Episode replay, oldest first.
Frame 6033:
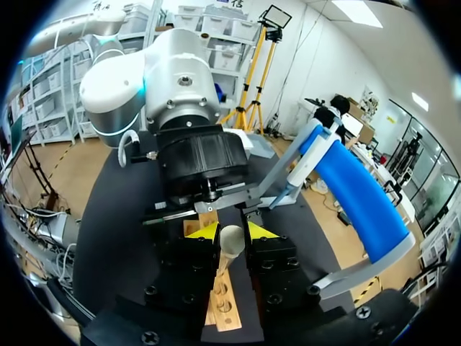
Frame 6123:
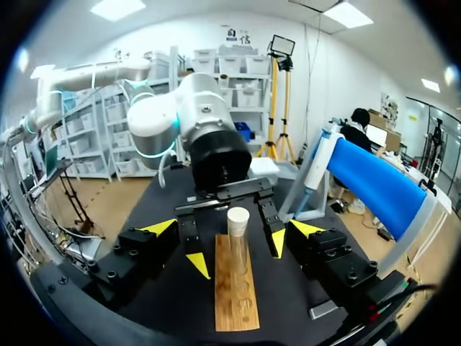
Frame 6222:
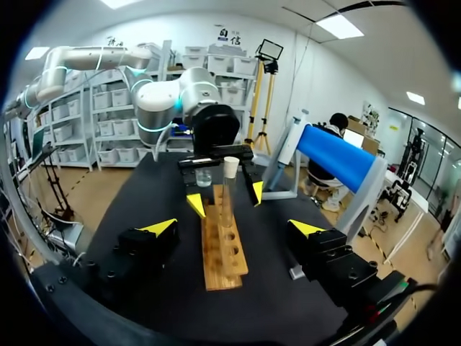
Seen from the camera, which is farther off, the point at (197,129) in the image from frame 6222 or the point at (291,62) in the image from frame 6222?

the point at (291,62) in the image from frame 6222

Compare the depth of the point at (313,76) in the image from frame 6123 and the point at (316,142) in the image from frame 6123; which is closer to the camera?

the point at (316,142) in the image from frame 6123

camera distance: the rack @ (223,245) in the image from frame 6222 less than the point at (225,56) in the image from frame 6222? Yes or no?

yes

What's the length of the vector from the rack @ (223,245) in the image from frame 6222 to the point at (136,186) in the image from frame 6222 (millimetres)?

~408 millimeters

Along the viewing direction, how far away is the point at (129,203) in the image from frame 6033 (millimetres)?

~325 millimeters

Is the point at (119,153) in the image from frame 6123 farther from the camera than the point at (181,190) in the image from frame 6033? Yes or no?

yes

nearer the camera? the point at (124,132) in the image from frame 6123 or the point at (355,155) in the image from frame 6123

the point at (355,155) in the image from frame 6123

